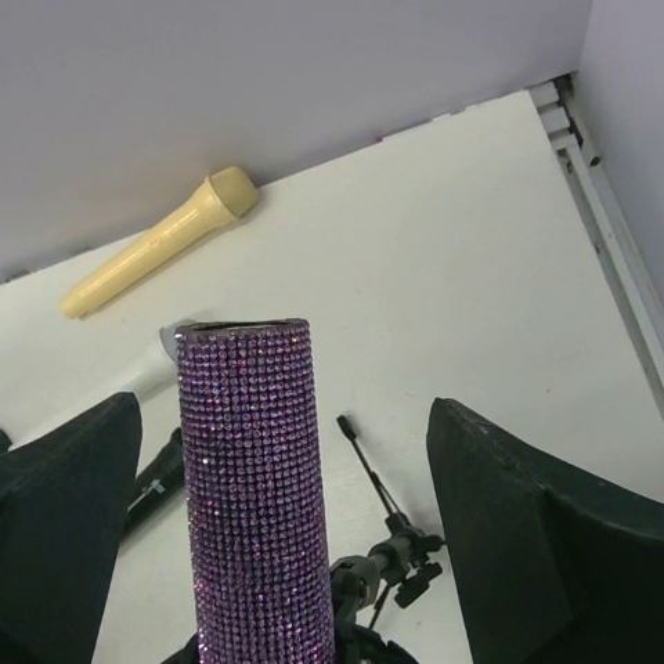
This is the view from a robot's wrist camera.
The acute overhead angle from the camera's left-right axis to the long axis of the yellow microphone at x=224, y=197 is 29°.
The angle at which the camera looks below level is 70°.
